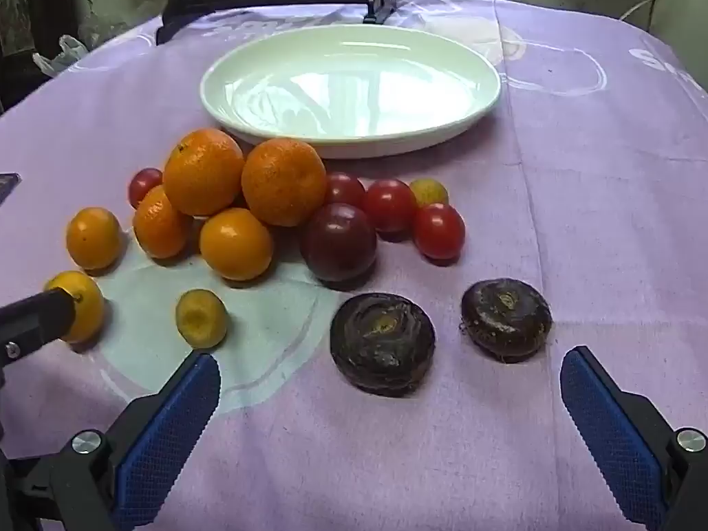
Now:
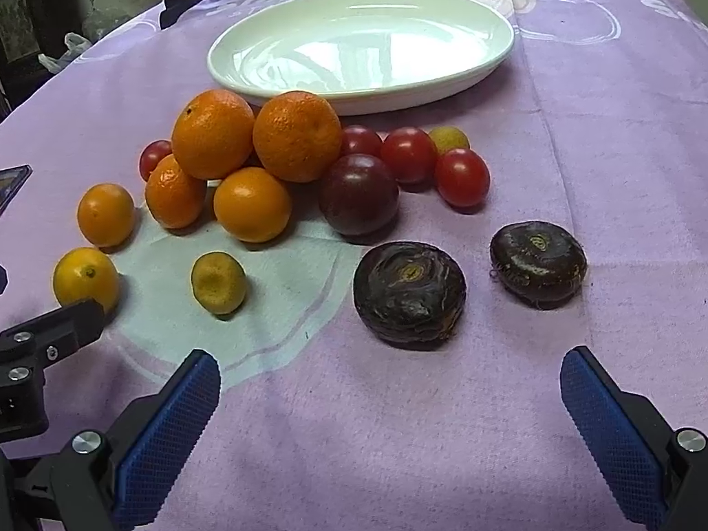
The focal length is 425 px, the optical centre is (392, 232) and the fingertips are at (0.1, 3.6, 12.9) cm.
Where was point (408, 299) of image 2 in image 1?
[380, 350]
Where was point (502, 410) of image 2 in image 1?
[463, 456]
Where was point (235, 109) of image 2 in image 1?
[226, 152]
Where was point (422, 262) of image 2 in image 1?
[395, 315]
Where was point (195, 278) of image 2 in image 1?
[179, 313]
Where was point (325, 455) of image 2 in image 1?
[297, 488]
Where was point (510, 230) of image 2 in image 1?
[481, 288]
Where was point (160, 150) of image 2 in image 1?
[150, 178]
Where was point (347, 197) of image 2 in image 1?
[328, 244]
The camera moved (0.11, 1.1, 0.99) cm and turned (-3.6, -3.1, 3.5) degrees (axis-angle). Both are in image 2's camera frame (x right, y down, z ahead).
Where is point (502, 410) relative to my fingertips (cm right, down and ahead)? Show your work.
In image 1: (463, 456)
Lens distortion: too large to triangulate
Estimated depth: about 14.1 cm
Right of the camera: about 4.0 cm
Down from the camera: about 6.5 cm
From the fingertips = (right, down, depth) - fingertips = (4.0, 6.5, 14.1) - (0.1, 3.6, 12.9) = (3.9, 2.9, 1.2) cm
Between the fingers? no
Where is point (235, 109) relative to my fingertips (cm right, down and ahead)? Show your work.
In image 1: (226, 152)
Lens distortion: too large to triangulate
Estimated depth: about 18.4 cm
Right of the camera: about -7.4 cm
Down from the camera: about -5.8 cm
From the fingertips = (right, down, depth) - fingertips = (-7.4, -5.8, 18.4) - (0.1, 3.6, 12.9) = (-7.5, -9.4, 5.5) cm
Between the fingers? no
